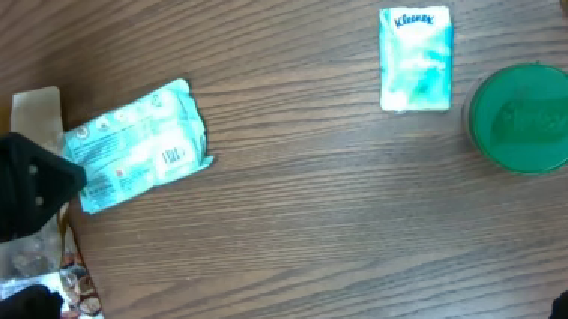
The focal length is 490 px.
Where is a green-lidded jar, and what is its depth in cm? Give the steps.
Location: (528, 118)
Edges: (527, 63), (527, 172)
Size in the image = 172 - 63 = 109 px
Actual size ≈ 6.3 cm
Distance = focal length * actual size / size in the image = 490 * 6.3 / 109 = 28.3 cm
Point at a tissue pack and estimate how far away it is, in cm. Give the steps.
Location: (415, 57)
Edges: (416, 8), (416, 112)
Size in the image = 112 - 8 = 104 px
Actual size ≈ 7.4 cm
Distance = focal length * actual size / size in the image = 490 * 7.4 / 104 = 34.9 cm
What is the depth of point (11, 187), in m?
0.303
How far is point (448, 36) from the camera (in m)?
0.344
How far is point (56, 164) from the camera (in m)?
0.348
